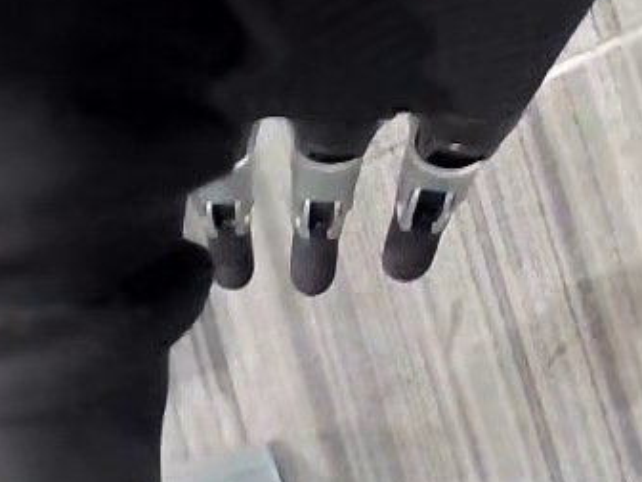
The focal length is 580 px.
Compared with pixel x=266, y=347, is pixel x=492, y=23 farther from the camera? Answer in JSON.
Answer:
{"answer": false}
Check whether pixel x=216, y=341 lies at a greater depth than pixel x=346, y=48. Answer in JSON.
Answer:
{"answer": true}
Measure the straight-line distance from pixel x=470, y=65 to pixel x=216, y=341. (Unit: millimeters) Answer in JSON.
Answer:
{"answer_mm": 673}
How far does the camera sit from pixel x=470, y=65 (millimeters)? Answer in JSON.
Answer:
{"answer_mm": 86}
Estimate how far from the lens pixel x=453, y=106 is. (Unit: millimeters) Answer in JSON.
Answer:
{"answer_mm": 96}
